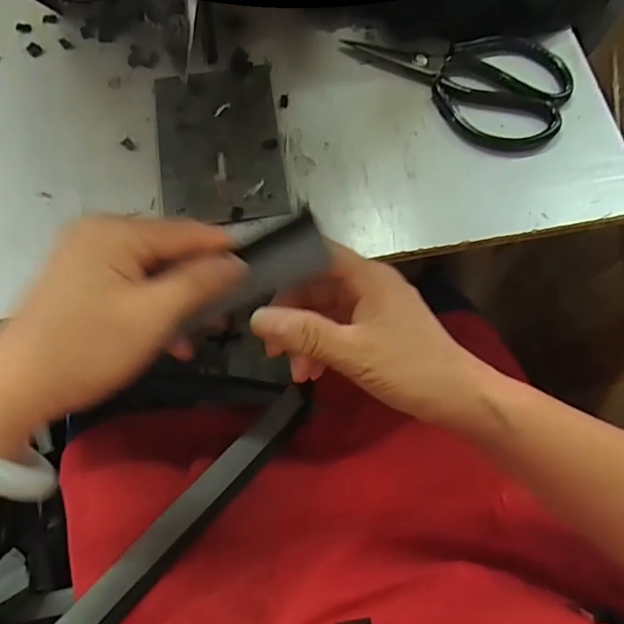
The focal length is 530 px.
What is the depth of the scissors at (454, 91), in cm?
41.8
